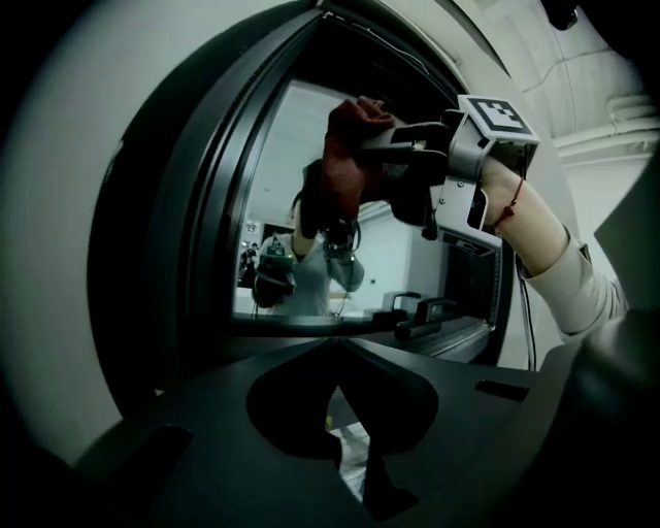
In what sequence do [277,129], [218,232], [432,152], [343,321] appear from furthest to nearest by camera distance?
[277,129] → [343,321] → [218,232] → [432,152]

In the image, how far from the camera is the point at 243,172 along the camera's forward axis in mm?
197

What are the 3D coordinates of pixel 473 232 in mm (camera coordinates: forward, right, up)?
(100, 113, 25)

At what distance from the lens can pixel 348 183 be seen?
6.29 inches

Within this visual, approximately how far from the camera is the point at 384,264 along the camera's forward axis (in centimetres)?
287.2

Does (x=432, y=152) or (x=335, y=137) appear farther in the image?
(x=335, y=137)

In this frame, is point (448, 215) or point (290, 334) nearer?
point (448, 215)

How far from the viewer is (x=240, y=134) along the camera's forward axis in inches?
5.27

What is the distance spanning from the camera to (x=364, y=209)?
10.747ft

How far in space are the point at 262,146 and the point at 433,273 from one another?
70.3cm

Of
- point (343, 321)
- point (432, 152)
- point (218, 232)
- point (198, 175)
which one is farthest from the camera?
point (343, 321)

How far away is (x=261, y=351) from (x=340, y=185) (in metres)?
0.200

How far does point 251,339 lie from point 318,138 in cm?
232.5

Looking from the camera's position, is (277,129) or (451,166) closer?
(451,166)

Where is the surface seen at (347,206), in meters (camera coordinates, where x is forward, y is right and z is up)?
(0.164, 0.015, 0.062)

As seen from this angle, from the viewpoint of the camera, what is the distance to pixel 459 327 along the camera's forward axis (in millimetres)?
289

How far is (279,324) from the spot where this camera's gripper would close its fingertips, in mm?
160

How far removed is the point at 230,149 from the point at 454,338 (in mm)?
450

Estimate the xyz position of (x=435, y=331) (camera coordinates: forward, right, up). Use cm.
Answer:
(25.3, 19.4, -13.0)

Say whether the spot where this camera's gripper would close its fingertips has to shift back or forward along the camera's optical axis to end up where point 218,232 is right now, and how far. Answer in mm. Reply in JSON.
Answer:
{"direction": "forward", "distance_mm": 43}

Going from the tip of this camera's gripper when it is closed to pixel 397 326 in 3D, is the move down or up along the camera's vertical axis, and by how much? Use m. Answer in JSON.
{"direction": "down", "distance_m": 0.052}

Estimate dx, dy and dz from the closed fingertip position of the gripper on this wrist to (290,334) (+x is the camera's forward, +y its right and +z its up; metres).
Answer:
(0.108, -0.073, -0.054)

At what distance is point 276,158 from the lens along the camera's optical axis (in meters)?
2.130

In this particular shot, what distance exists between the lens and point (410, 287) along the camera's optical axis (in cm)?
71.6

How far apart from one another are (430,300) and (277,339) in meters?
0.264

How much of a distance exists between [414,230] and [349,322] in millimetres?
660

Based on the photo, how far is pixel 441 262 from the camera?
1.777ft
